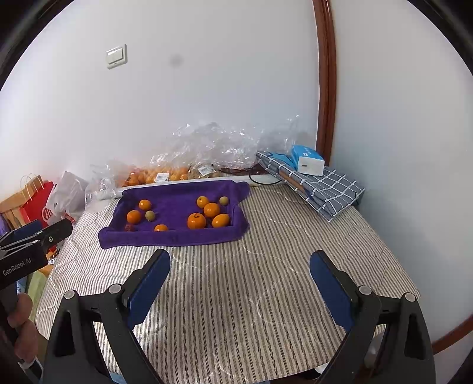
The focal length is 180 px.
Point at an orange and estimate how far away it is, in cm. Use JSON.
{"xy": [196, 221], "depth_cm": 39.0}
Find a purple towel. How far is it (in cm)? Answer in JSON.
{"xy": [174, 201], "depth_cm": 50.4}
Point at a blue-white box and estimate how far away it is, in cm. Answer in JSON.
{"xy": [307, 162], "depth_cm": 52.9}
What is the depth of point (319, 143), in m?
0.708
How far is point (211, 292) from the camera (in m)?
0.285
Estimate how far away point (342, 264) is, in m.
0.313
